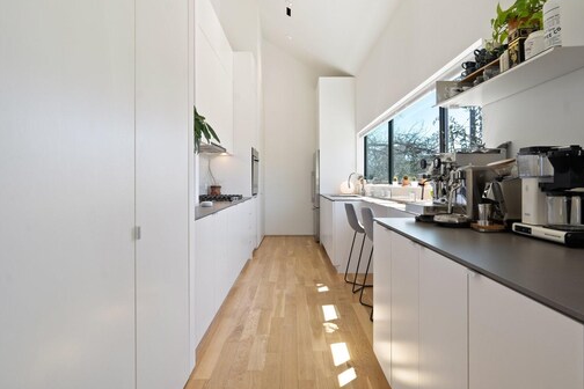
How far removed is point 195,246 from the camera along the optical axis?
219cm

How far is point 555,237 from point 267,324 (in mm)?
2101

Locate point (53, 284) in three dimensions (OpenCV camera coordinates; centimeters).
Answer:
(-56, 21, 86)

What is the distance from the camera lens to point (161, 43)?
63.6 inches

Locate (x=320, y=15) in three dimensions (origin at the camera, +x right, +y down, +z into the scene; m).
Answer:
(0.40, -2.55, 5.01)

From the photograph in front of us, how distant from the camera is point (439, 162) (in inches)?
81.0

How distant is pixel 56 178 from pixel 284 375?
5.52ft

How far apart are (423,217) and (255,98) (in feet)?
14.6

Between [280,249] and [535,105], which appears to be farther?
[280,249]

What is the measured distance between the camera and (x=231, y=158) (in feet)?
17.8

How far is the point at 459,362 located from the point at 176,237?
1.34 meters

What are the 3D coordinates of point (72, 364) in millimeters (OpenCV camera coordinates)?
(-558, 430, 934)

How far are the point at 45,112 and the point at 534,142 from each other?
1.90m

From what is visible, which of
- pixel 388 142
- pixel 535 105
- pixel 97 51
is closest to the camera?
pixel 97 51

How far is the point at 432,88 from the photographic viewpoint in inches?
132

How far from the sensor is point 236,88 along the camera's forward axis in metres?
5.49

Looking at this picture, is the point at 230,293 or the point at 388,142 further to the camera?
the point at 388,142

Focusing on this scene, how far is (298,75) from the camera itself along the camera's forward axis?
7.73m

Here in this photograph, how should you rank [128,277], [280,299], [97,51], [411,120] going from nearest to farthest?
[97,51]
[128,277]
[280,299]
[411,120]

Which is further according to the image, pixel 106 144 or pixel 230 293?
pixel 230 293

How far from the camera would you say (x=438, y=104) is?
2.09 meters

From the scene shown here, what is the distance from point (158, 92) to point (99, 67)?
531mm

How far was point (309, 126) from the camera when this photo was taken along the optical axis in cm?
776
